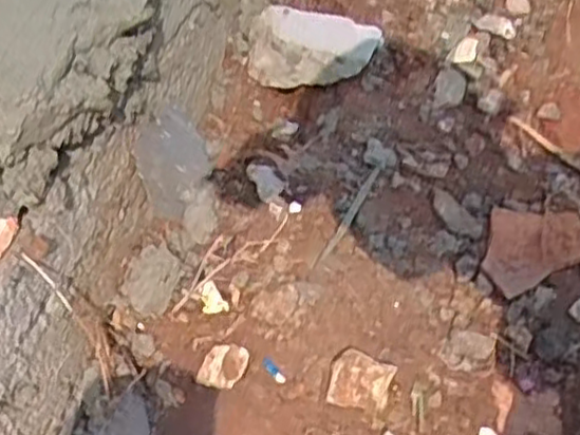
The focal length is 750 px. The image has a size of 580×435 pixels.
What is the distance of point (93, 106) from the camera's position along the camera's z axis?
0.515 metres

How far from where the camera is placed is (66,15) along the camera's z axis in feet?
1.724

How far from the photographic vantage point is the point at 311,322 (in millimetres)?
595

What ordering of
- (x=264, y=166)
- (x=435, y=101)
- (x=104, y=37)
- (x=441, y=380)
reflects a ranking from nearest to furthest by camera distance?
(x=104, y=37)
(x=441, y=380)
(x=264, y=166)
(x=435, y=101)

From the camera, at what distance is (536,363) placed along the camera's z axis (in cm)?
62.0

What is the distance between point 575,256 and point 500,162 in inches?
4.34

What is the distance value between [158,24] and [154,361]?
283 millimetres

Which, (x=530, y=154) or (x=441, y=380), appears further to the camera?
(x=530, y=154)

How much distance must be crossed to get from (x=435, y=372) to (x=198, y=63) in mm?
368

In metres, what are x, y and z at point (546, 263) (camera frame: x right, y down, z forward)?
(0.220, 0.039, 0.658)

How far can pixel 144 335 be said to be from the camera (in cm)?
60.8

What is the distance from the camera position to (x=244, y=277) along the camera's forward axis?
2.044 feet

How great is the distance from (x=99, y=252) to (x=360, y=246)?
217mm

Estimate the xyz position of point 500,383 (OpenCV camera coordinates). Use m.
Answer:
(0.167, 0.133, 0.608)

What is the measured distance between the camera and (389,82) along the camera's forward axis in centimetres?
74.5

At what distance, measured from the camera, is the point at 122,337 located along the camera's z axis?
60.1cm

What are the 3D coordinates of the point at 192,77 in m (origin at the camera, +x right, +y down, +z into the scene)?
(-0.094, -0.135, 0.723)

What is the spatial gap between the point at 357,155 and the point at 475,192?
0.112 meters

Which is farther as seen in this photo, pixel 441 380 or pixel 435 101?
pixel 435 101

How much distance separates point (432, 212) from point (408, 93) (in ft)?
0.427

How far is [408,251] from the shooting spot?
650 millimetres

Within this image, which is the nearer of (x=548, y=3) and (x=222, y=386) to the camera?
(x=222, y=386)

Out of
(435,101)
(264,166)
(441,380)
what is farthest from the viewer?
(435,101)
